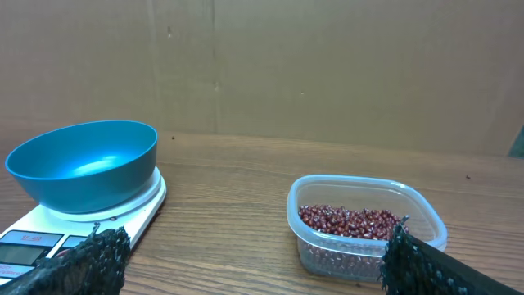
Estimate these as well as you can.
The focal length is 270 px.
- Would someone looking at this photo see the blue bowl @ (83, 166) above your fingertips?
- Yes.
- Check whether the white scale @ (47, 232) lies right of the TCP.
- no
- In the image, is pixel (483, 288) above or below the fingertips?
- Pixel (483, 288) appears below the fingertips in the image.
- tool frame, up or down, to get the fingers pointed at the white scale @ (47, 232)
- Move the gripper down.
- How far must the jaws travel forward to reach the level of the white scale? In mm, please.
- Roughly 166mm ahead of the tips.
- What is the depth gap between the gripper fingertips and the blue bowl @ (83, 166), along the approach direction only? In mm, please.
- 273mm from the fingertips.
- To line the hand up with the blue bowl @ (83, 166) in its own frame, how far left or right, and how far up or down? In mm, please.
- Go 267mm left and 121mm down.
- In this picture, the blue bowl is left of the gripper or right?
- Left, I think.
